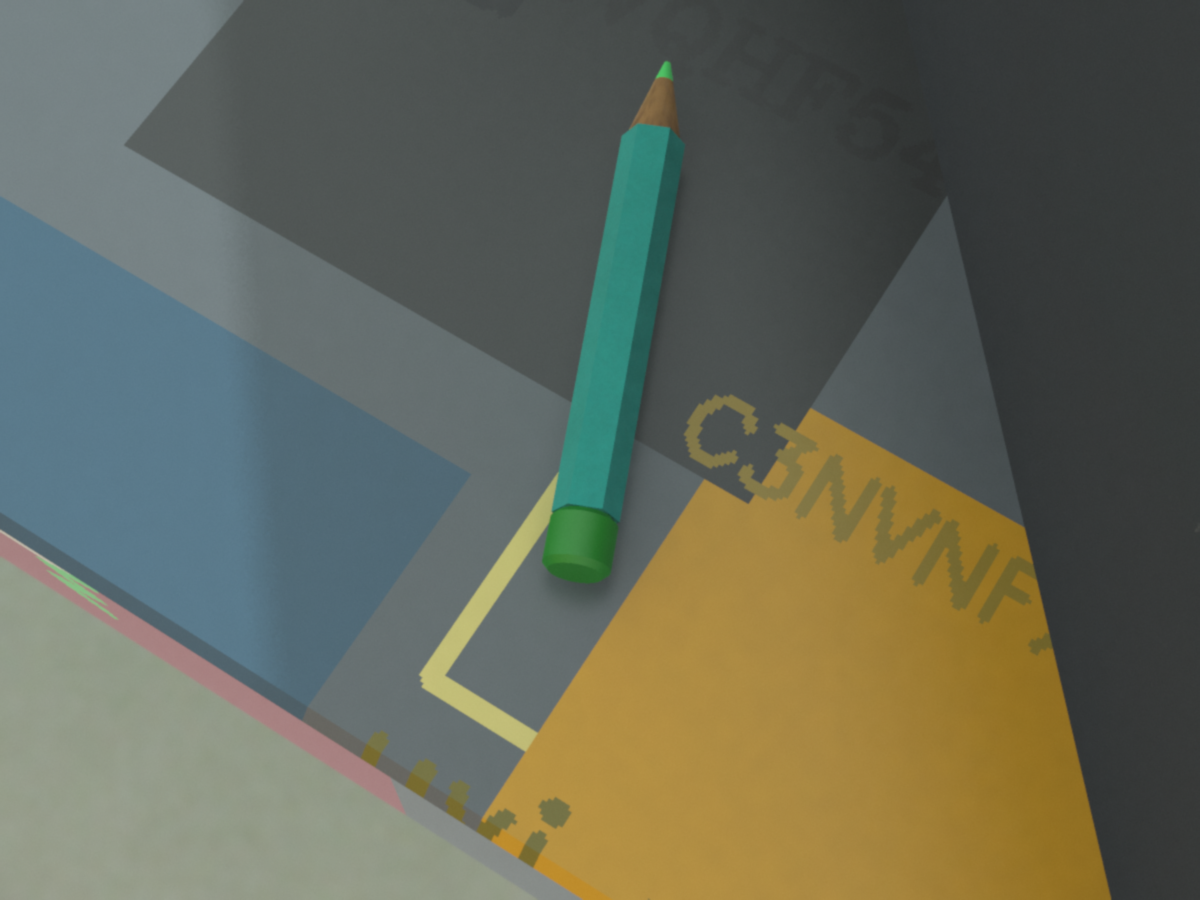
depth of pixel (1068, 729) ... 30 centimetres
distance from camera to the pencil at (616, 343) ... 31 centimetres
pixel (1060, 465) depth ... 28 centimetres
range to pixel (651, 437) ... 31 centimetres
